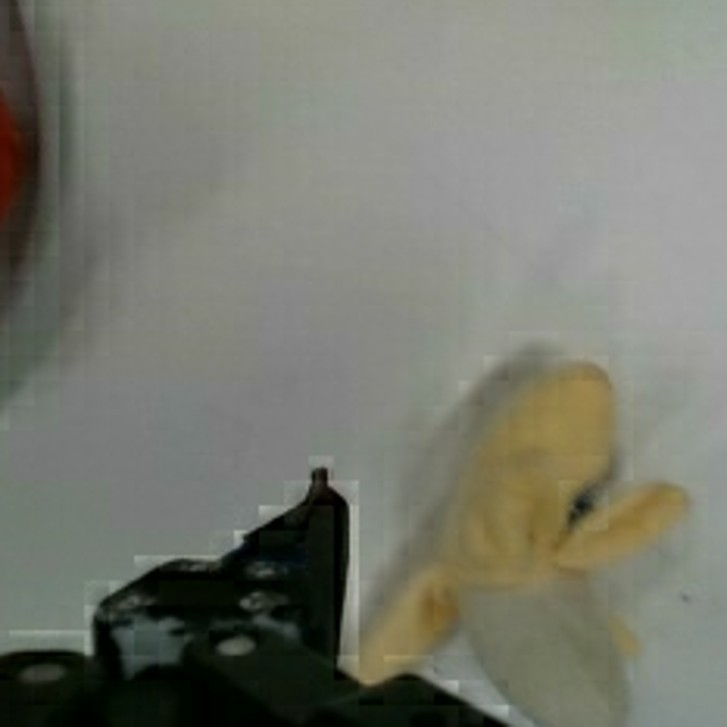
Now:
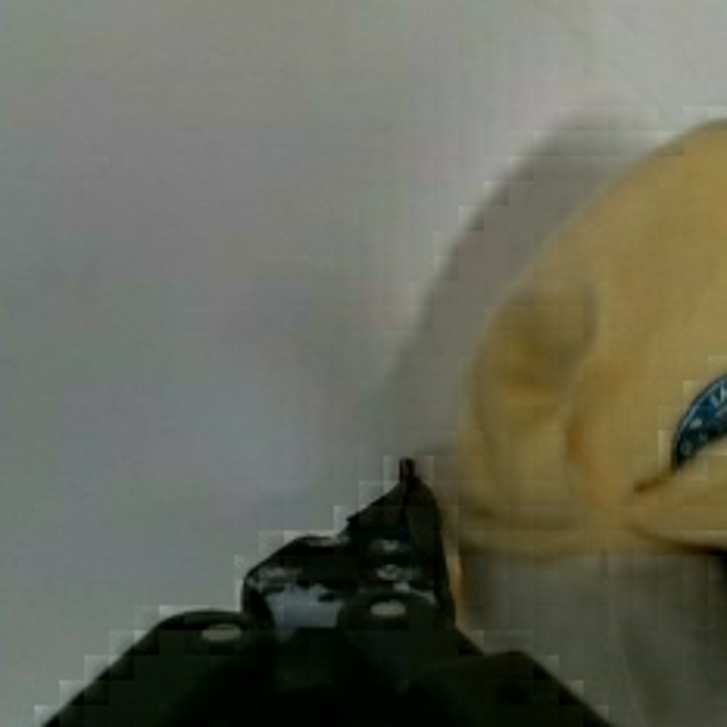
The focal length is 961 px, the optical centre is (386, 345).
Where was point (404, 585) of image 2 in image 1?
on the gripper
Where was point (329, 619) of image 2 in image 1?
on the gripper
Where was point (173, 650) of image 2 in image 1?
on the gripper
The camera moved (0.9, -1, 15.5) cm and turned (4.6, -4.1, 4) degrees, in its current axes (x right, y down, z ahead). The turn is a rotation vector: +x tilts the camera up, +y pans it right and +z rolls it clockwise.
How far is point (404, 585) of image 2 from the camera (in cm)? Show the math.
Same point in image 1: it moves with the camera, so can't triangulate
Depth ≈ 12.0 cm
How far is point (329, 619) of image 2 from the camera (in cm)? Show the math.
Same point in image 1: it moves with the camera, so can't triangulate
Depth ≈ 11.5 cm
